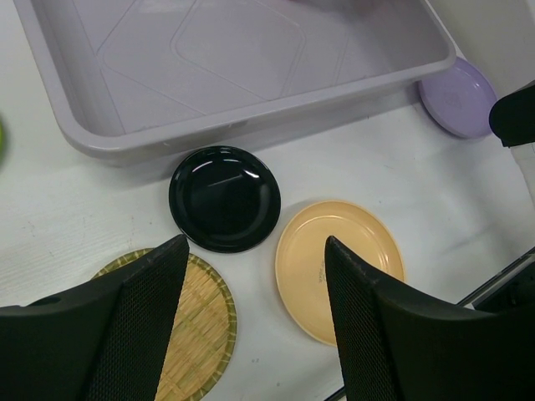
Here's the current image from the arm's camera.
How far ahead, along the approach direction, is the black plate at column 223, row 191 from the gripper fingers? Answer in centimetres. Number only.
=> 21.3
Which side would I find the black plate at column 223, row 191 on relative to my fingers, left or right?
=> left
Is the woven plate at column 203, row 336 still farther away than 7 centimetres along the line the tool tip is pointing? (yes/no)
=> No
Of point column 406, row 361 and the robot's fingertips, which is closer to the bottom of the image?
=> Point column 406, row 361
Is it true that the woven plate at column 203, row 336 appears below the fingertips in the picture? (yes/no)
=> Yes
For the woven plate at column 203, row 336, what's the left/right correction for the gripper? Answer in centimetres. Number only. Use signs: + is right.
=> -6.8
